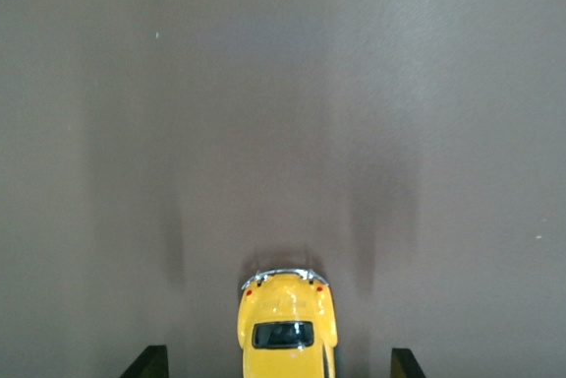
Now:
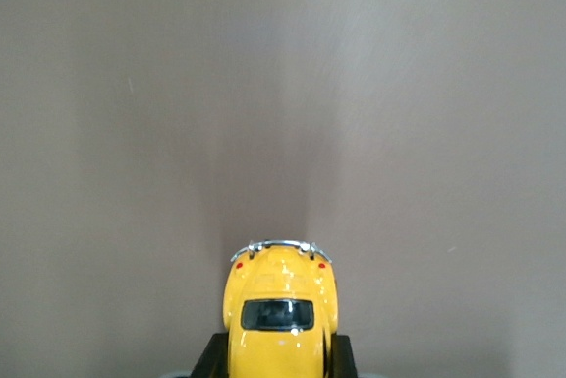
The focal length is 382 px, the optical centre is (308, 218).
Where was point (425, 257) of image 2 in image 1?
[503, 244]
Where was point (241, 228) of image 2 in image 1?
[277, 207]
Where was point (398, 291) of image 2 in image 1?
[467, 286]
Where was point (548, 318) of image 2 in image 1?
out of view
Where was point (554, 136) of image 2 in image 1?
out of view
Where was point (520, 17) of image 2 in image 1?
out of view
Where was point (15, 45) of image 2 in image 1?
out of view
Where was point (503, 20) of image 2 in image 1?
out of view
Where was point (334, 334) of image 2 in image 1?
moved
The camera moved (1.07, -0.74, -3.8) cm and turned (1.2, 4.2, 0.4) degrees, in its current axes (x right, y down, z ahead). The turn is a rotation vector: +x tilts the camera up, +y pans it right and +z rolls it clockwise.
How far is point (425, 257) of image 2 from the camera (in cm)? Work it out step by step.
Same point in image 1: (503, 244)
Lens distortion: small
Without the rotation = (503, 244) rotated by (-1.2, -4.2, -0.4) degrees = (469, 250)
Shift in x = 469 - 425 = 44 px
Pixels from centre = 469 - 308 = 161 px
Depth = (focal length × move right - pixels from centre × move ahead) / shift = (382 × 1.07 - 161 × (-3.8)) / 44 = (408.74 - (-611.8)) / 44 = 1020.54 / 44 = 23.2 cm
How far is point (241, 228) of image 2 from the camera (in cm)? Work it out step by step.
Same point in image 1: (277, 207)
Lens distortion: small
Without the rotation = (277, 207) rotated by (-1.2, -4.2, -0.4) degrees = (249, 215)
Shift in y = 215 - 228 = -13 px
Pixels from centre = 215 - 218 = -3 px
Depth = (focal length × move down - pixels from centre × move ahead) / shift = (382 × (-0.74) - (-3) × (-3.8)) / (-13) = (-282.68 - 11.4) / (-13) = -294.08 / (-13) = 22.6 cm
